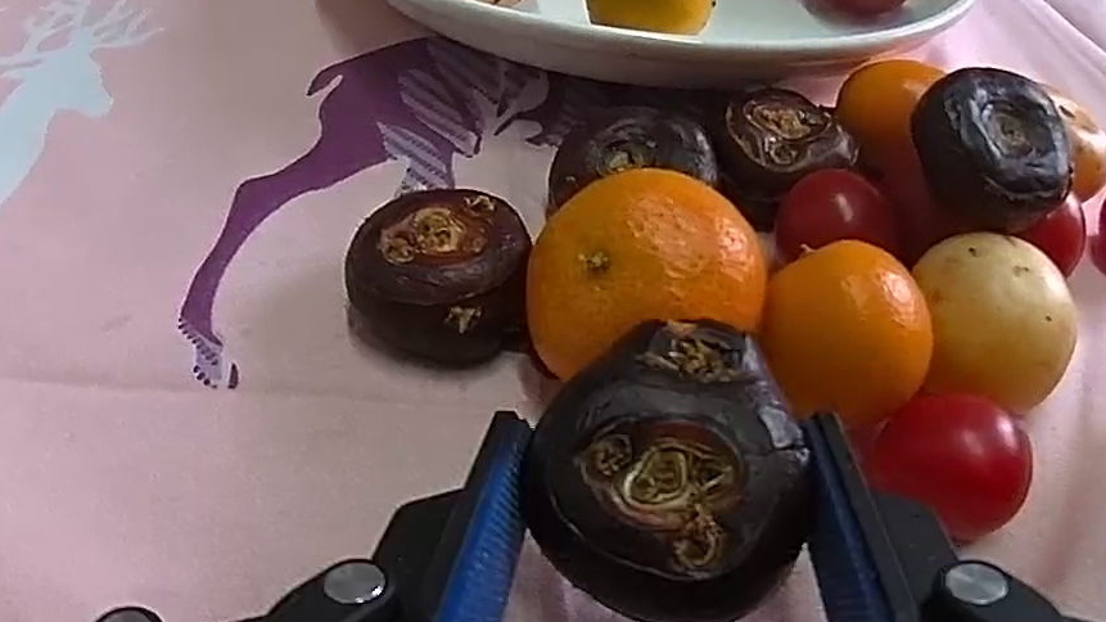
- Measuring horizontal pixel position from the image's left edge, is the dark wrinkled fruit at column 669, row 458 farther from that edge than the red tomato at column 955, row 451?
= no
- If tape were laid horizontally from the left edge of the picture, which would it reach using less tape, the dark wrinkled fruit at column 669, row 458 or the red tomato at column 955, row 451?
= the dark wrinkled fruit
